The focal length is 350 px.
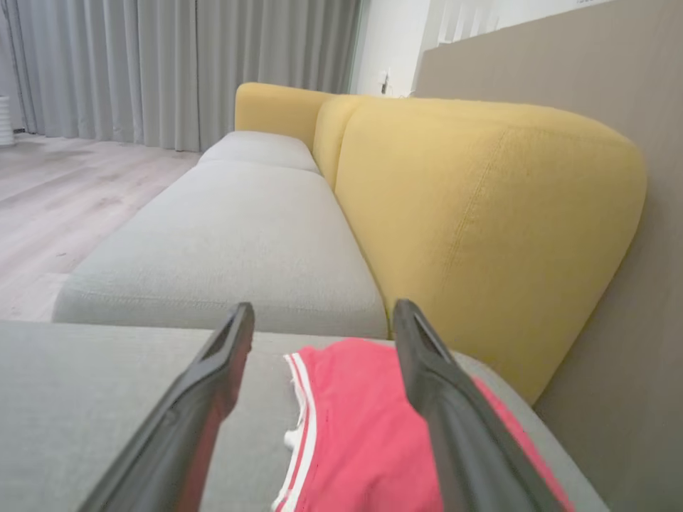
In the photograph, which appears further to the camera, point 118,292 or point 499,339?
point 499,339

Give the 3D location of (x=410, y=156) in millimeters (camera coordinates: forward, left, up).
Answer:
(705, -133, 192)

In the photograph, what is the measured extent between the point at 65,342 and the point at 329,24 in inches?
139.02

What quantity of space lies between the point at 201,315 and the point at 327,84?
328.3 centimetres

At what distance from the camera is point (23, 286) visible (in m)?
1.016

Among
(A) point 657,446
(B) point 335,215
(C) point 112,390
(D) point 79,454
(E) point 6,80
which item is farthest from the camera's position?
(E) point 6,80

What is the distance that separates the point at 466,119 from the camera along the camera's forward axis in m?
0.571

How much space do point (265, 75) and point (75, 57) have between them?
1.638 meters

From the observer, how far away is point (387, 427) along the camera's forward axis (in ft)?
0.859

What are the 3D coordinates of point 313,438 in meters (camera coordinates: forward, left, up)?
(0.260, 0.022, -0.142)

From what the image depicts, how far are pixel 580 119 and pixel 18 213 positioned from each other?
2040mm

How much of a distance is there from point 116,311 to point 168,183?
202.8cm

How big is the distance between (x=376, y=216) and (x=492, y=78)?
534 mm

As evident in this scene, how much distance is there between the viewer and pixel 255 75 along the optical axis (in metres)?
3.233

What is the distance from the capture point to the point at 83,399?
0.277 metres

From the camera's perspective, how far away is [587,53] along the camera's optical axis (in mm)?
702

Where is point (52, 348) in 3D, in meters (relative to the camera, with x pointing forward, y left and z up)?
(0.332, 0.298, -0.095)

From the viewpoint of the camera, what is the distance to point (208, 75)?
124.99 inches

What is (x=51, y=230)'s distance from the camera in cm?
139.6

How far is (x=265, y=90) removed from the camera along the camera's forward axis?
99.35 inches

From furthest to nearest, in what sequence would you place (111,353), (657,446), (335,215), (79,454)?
(335,215), (657,446), (111,353), (79,454)

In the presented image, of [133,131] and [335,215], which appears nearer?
[335,215]
